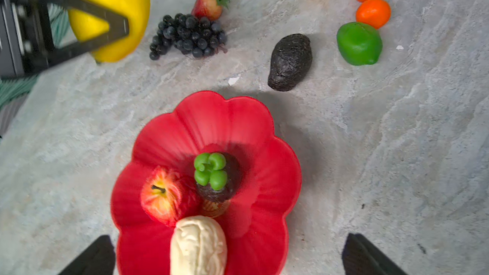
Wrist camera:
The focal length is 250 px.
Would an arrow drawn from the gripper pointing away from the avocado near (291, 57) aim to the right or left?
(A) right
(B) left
(B) left
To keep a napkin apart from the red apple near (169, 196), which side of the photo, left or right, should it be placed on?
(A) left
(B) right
(B) right
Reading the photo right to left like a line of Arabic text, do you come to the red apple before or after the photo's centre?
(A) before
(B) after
(B) after
